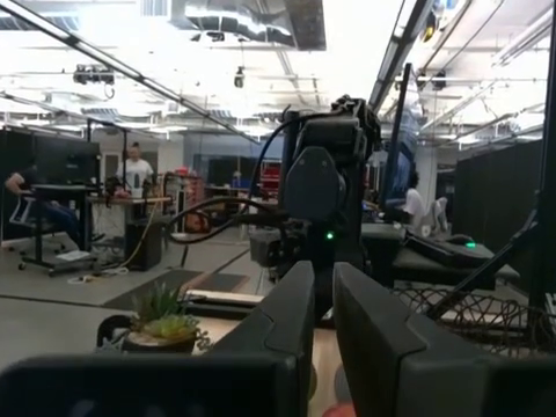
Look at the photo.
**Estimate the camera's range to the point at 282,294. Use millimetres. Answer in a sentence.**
From where the picture was taken, the point at 282,294 is about 81 mm away.

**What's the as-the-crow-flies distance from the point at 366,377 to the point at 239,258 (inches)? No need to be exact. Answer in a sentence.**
Taking depth into account, the point at 366,377 and the point at 239,258 are 184 in apart.

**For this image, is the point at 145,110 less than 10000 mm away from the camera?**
Yes.

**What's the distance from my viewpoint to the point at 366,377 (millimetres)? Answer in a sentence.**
Seen from the camera, the point at 366,377 lies at a depth of 73 mm.

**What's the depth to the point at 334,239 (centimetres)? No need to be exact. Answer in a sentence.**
Seen from the camera, the point at 334,239 lies at a depth of 46 cm.

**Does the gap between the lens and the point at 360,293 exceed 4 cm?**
Yes.

